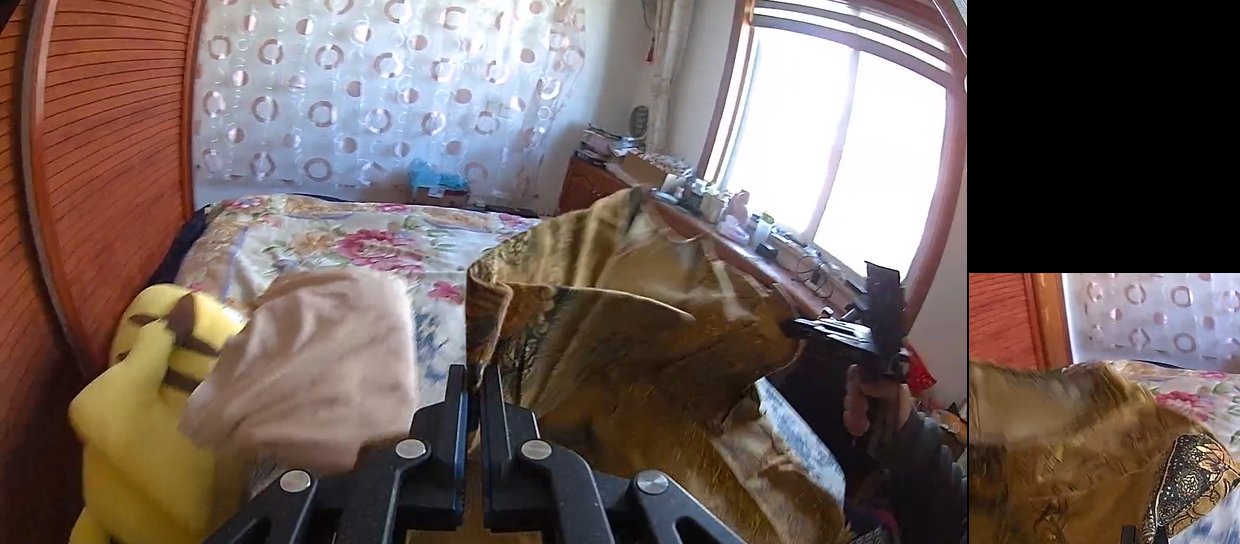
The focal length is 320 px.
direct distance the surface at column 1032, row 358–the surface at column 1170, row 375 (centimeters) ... 59
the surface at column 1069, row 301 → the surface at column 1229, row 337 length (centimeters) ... 115
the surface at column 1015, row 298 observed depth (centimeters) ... 124
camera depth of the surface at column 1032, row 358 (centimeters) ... 138
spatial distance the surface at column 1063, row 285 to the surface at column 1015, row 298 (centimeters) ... 112
